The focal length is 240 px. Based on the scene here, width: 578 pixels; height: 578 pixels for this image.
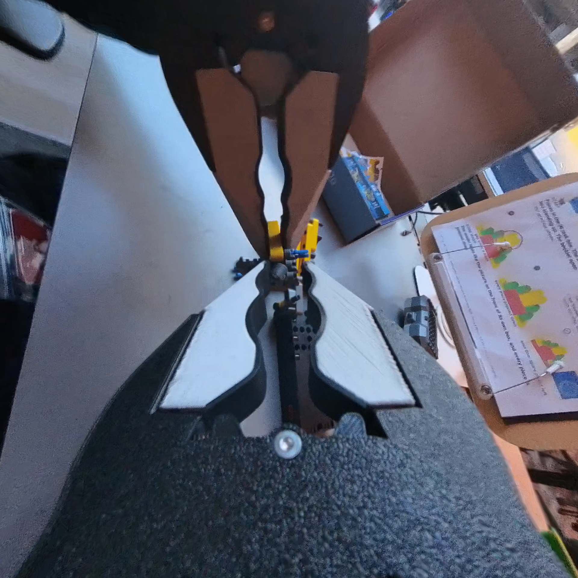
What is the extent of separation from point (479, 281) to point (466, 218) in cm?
10.3

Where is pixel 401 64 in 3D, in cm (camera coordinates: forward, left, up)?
(46.5, -21.6, 43.0)

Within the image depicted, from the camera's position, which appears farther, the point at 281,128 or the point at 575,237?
the point at 575,237

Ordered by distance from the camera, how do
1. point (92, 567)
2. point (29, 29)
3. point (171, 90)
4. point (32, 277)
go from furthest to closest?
point (29, 29) > point (32, 277) > point (171, 90) > point (92, 567)

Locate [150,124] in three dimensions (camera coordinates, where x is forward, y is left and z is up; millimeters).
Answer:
(230, 131, 156)

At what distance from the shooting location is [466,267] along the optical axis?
0.363 m

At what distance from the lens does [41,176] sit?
0.795 ft

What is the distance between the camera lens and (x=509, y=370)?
31.8 cm

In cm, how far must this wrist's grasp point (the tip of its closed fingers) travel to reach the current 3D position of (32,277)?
16.5

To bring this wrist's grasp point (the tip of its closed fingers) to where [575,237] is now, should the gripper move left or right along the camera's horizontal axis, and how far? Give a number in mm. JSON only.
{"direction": "right", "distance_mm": 378}

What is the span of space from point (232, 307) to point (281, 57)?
0.402 feet

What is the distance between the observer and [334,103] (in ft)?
0.383

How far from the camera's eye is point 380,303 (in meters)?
0.366

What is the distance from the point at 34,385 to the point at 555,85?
71.9 cm

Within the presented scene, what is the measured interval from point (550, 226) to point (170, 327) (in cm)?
48.6

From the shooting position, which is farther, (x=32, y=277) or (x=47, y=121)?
(x=47, y=121)

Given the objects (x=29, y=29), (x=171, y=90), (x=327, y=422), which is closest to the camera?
(x=171, y=90)

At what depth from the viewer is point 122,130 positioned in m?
0.211

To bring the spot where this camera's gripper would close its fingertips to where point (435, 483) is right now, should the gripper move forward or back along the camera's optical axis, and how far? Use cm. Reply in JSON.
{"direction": "back", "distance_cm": 10.7}

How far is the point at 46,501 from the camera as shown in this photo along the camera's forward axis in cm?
12.0

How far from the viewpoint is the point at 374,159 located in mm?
496

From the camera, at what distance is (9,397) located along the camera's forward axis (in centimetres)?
13.1

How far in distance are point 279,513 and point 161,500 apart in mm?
21

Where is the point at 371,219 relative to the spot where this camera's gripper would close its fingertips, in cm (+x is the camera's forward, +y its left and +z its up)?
(17.6, -11.2, 8.0)

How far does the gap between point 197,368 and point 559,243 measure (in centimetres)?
47.3

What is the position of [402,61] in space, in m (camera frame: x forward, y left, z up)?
(0.464, -0.217, 0.434)

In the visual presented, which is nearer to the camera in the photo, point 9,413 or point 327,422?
point 9,413
